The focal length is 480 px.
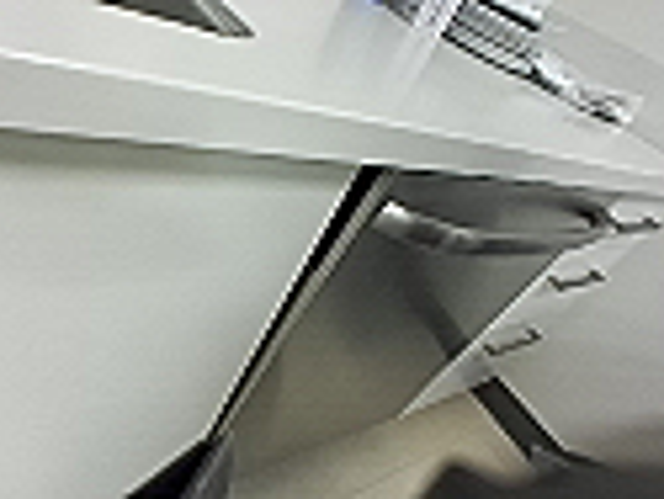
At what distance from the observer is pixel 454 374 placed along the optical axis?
1.242 meters

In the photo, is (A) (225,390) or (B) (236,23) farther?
(A) (225,390)

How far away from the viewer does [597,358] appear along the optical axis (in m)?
1.358

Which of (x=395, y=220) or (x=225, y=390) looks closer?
(x=395, y=220)

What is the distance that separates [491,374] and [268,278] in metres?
1.235

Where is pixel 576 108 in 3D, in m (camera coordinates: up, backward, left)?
(0.316, -1.124, -0.545)

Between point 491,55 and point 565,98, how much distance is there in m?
0.224

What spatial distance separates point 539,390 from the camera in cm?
146.6

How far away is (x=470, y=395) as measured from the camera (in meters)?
1.616

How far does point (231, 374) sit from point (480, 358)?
2.790 feet

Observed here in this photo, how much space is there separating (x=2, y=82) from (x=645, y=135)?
1.425 meters

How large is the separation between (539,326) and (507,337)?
176mm

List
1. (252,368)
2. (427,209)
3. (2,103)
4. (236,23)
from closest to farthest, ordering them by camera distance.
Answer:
(2,103) < (236,23) < (427,209) < (252,368)

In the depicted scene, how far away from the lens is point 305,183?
416 mm

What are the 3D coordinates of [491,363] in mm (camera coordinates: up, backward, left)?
(-330, -1429, -456)

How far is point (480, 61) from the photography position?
3.368ft

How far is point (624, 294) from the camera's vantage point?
1307mm

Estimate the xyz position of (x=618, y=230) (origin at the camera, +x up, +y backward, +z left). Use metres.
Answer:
(0.037, -1.003, -0.568)

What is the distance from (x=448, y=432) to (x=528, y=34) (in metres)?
1.073

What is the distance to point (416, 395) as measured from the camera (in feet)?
3.973

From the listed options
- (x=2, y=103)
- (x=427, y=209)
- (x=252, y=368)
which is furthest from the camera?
(x=252, y=368)

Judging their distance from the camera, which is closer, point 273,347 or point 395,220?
point 395,220

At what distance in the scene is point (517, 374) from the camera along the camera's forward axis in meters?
1.507
